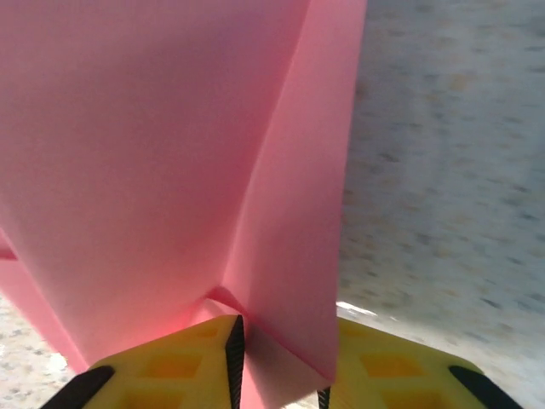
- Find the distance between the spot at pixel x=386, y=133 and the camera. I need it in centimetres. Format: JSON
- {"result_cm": 9.1}
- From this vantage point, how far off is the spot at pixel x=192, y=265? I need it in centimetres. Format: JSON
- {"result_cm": 10.2}
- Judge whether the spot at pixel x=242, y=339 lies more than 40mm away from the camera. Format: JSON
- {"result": true}
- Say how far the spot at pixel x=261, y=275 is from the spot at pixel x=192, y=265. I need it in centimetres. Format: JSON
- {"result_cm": 2.2}
